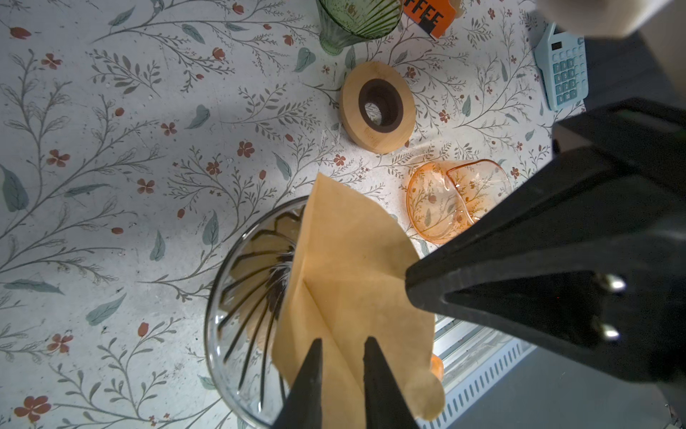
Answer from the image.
Identify the one closer to the camera: the point at (585, 255) or the point at (208, 26).
The point at (585, 255)
Identify the one closer to the camera: the point at (362, 192) or the point at (197, 195).
The point at (197, 195)
Identify the one closer to the camera: the point at (393, 394) or the point at (402, 365).
The point at (393, 394)
How far apart are the point at (402, 365) and the point at (362, 192) in real space, point to point? Give it in millimetres. A rough figure will do.
205 mm
